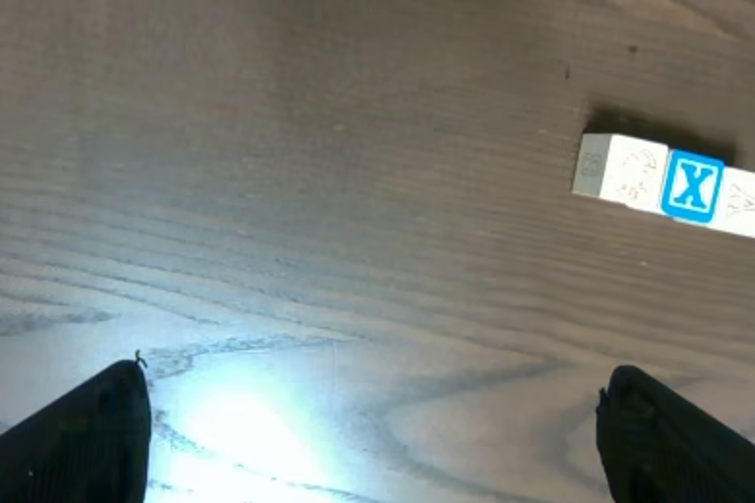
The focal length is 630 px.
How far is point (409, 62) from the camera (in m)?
0.296
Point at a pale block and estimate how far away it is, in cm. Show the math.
Pixel: (744, 200)
Edges: (734, 232), (749, 172)
Span in the image = √((749 − 734)² + (232 − 172)²) = 62 px
Physical span ≈ 2.9 cm
Distance from the camera = focal length × physical span / span in the image = 630 × 2.9 / 62 = 29.5 cm
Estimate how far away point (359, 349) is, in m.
0.299
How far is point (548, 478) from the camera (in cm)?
32.1
